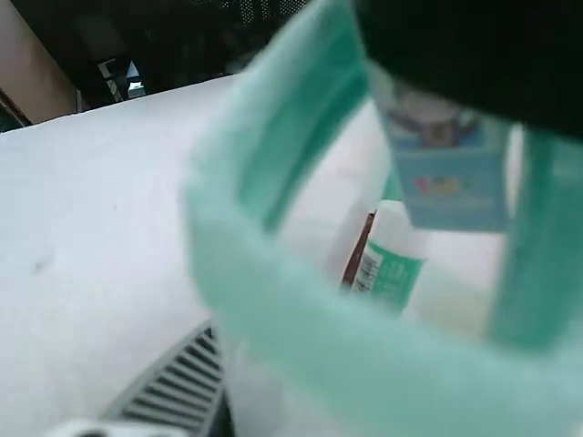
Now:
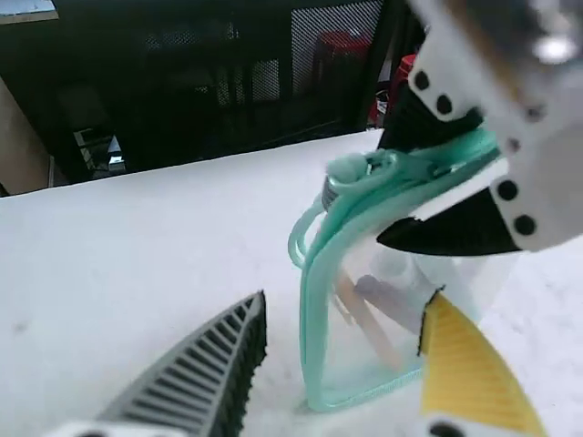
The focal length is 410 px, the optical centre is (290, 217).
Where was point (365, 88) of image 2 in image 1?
out of view
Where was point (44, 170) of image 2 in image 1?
[72, 105]
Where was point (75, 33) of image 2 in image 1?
out of view
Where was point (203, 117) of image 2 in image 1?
[224, 29]
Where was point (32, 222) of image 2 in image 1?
[48, 154]
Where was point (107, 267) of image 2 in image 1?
[127, 199]
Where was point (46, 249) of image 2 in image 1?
[64, 183]
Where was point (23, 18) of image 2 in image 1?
out of view
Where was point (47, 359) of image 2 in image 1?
[69, 298]
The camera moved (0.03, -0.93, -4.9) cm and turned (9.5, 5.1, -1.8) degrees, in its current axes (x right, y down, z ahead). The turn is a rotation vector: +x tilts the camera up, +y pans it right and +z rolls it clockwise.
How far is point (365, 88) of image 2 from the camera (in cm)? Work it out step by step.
Same point in image 1: out of view, so can't triangulate
Depth by eye ≈ 65.9 cm
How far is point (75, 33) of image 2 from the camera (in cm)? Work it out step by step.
Same point in image 1: out of view, so can't triangulate
Depth by eye ≈ 47.7 cm
